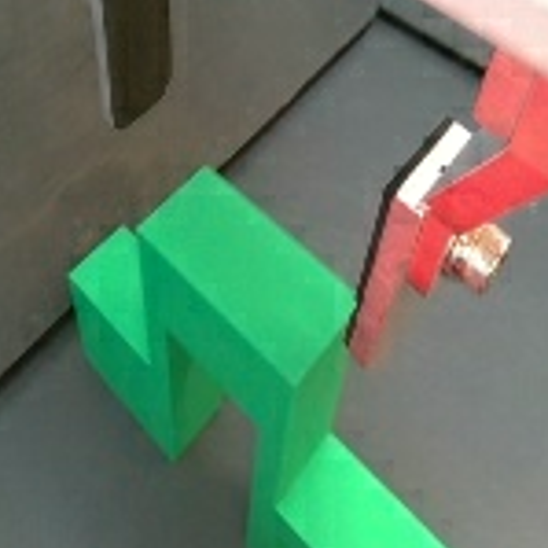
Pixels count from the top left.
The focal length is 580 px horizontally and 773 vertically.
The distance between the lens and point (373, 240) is one hundred thirty millimetres.
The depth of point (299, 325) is one hundred fifty-eight millimetres.
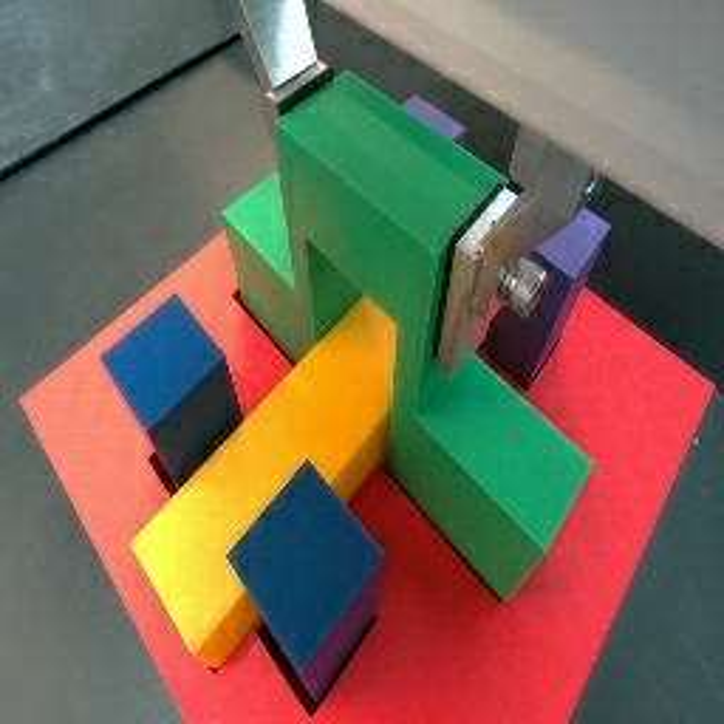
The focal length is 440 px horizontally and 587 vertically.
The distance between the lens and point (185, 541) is one hundred forty-six millimetres.
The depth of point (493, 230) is one hundred three millimetres.
